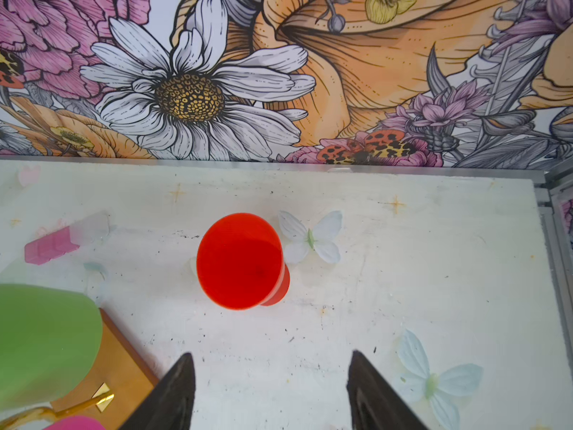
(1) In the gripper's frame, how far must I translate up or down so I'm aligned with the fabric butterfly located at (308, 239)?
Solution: Down 10.4 cm.
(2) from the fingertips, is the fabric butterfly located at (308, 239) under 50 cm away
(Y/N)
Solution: Y.
